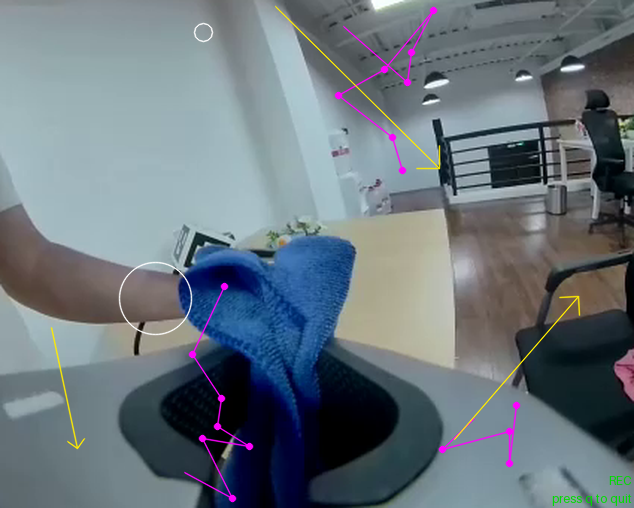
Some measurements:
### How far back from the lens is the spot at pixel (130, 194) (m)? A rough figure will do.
0.7

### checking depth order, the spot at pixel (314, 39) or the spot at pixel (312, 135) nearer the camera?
spot at pixel (312, 135)

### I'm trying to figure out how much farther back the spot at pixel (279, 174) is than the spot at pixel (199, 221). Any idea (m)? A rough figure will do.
0.4

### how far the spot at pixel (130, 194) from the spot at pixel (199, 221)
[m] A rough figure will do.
0.4

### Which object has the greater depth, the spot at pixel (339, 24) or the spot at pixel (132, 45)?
spot at pixel (339, 24)

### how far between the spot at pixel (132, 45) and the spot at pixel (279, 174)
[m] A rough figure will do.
1.1

